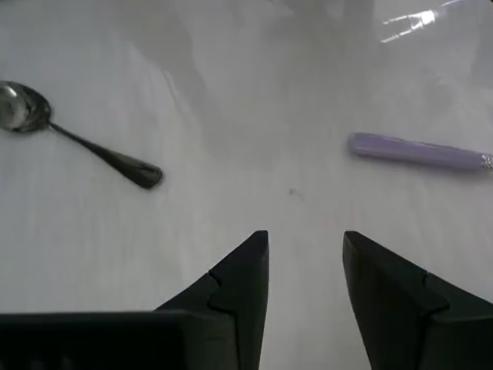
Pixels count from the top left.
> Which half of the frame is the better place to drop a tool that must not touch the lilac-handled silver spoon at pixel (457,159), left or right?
left
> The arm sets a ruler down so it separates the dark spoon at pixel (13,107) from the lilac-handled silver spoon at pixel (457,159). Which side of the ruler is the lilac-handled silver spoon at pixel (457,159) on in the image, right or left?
right
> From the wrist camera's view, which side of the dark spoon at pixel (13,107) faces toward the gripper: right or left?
right
